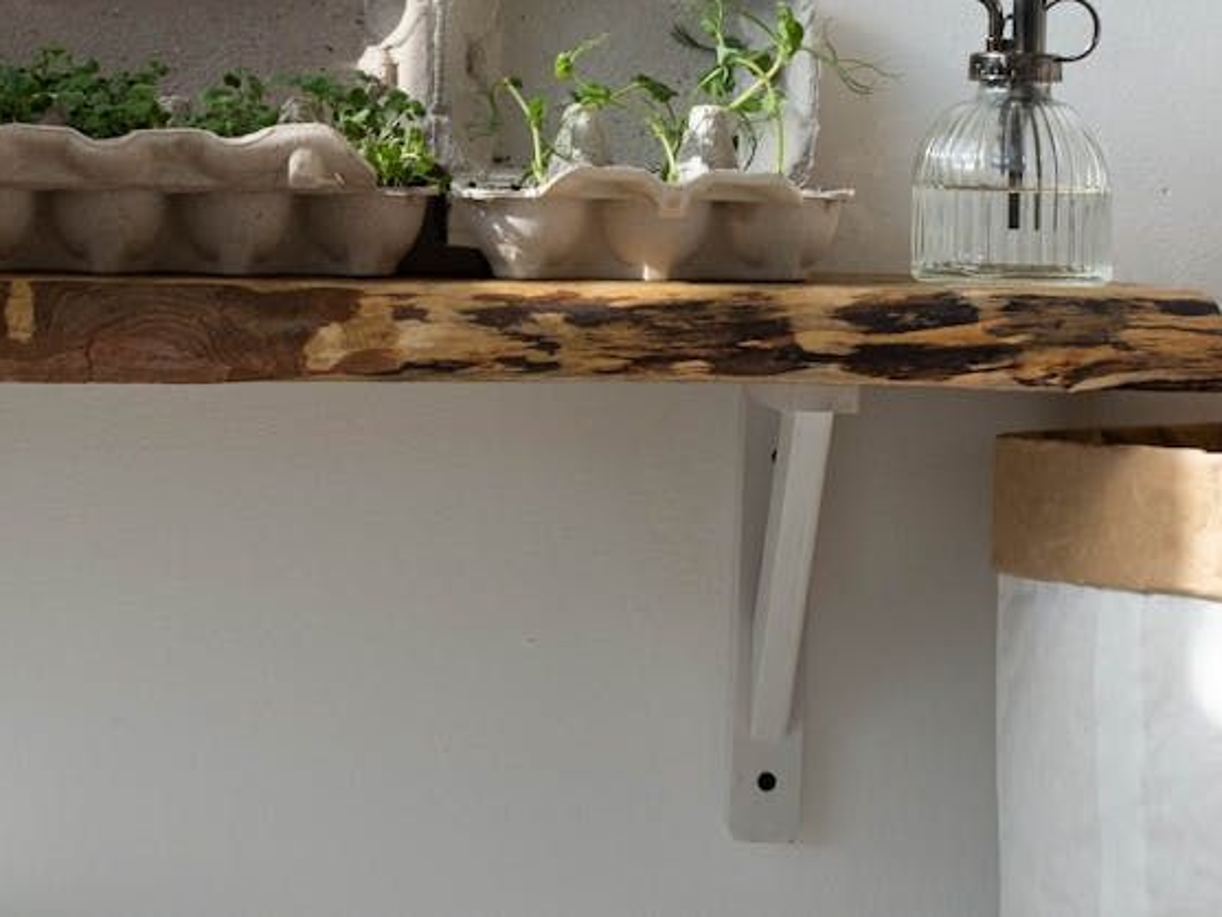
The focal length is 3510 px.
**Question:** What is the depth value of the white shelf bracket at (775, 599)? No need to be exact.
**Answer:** Estimated at 136 cm.

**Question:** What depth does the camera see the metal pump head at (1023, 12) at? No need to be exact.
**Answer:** It's 137 cm away.

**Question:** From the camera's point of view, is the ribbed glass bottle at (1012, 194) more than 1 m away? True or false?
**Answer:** true

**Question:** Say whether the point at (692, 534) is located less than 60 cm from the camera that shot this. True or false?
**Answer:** false

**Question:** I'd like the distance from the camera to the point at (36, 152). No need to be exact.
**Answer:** I'd estimate 127 cm.

